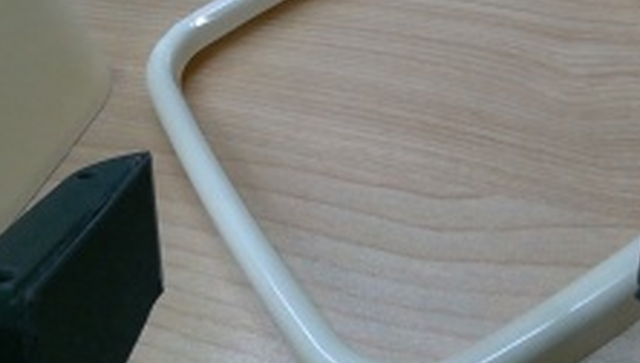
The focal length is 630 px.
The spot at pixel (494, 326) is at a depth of 0.143 m.
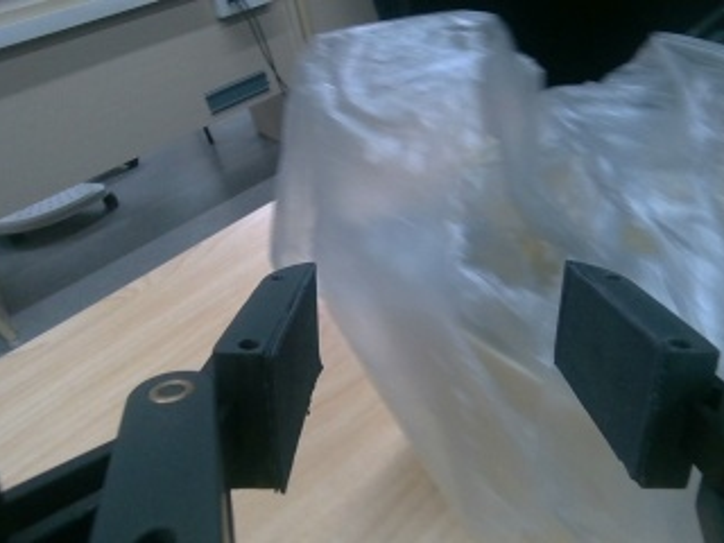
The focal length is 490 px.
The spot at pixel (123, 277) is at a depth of 1.536 m.
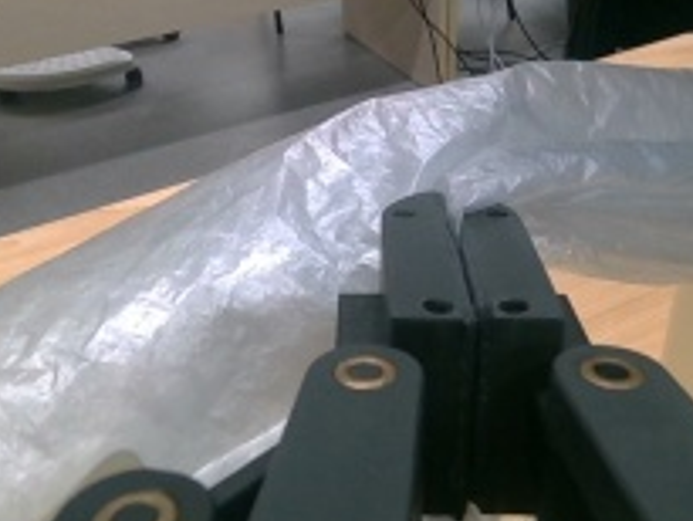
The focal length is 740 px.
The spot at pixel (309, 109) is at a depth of 1.875 m.
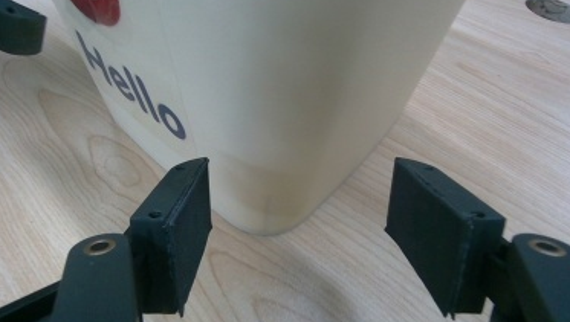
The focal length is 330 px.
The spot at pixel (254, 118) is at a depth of 0.101 m.
